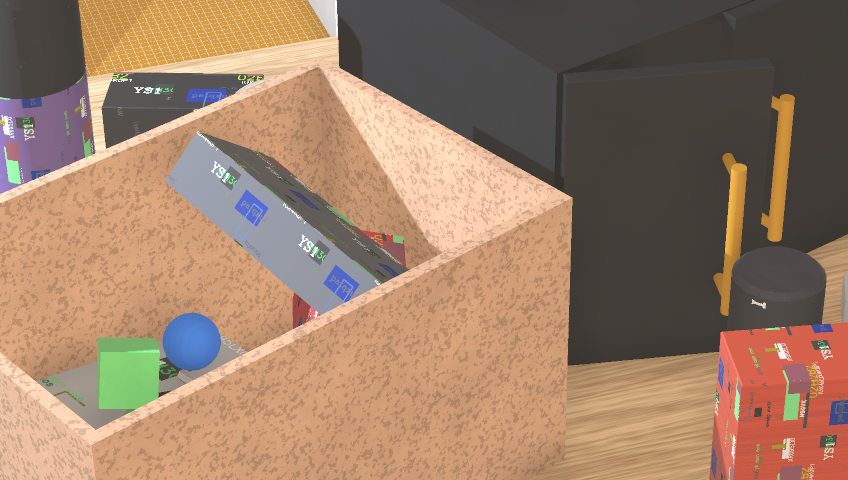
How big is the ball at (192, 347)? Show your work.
Real size ≈ 3.9 cm
Edge pixels: (192, 313), (192, 370)
Size in the image = 370 − 313 = 57 px
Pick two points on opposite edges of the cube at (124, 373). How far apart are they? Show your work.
Real size ≈ 4.0 cm
Edge pixels: (97, 373), (158, 373)
Size in the image = 158 − 97 = 61 px
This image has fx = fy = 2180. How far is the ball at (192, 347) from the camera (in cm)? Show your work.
Distance from the camera = focal length × real size ÷ size in the image = 2180 × 3.9 ÷ 57 = 149.2 cm
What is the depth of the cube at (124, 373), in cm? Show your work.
Distance from the camera = focal length × real size ÷ size in the image = 2180 × 4.0 ÷ 61 = 143.0 cm
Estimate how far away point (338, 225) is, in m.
1.47
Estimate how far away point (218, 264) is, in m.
1.60
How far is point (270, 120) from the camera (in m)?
1.57
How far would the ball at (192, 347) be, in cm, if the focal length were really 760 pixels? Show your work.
Distance from the camera = focal length × real size ÷ size in the image = 760 × 3.9 ÷ 57 = 52.0 cm
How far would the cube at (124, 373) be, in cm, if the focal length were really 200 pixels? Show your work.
Distance from the camera = focal length × real size ÷ size in the image = 200 × 4.0 ÷ 61 = 13.1 cm
